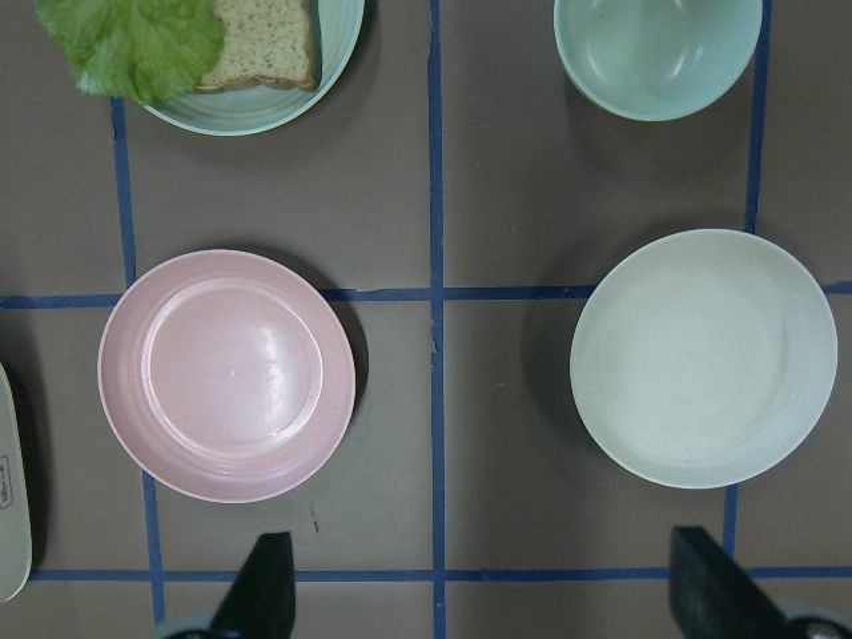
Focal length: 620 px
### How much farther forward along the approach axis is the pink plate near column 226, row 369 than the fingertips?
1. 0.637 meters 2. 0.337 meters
2

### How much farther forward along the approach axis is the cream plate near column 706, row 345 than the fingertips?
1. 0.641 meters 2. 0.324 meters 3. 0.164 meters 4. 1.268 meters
2

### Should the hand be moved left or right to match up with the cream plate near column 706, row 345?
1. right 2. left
1

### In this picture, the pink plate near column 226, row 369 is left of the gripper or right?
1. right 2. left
2

